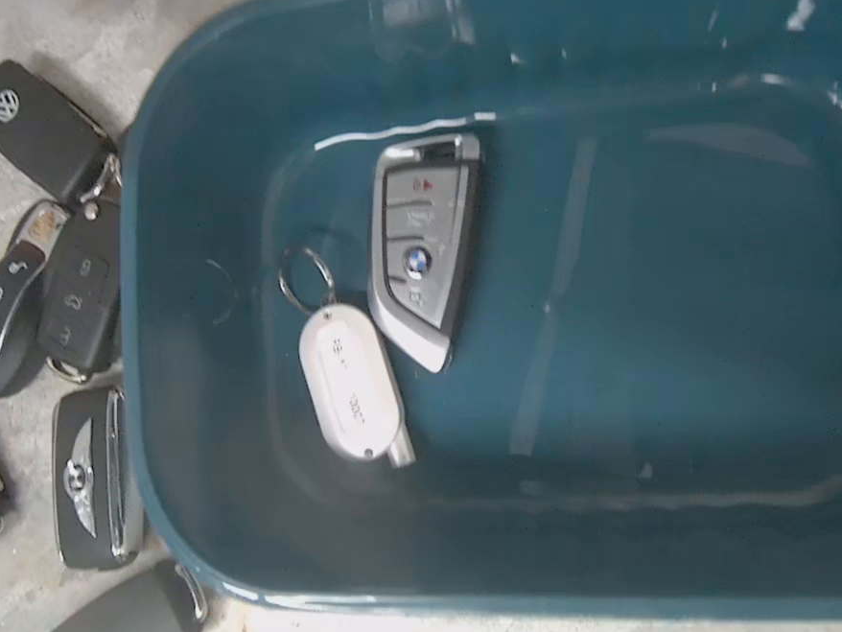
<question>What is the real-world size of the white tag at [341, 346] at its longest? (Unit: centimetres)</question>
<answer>Around 5.6 centimeters.</answer>
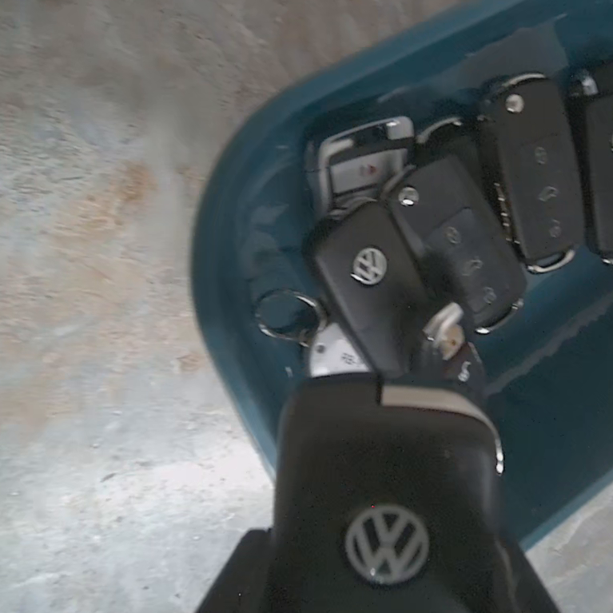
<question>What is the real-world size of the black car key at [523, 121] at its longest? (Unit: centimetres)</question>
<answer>Around 7.1 centimeters.</answer>
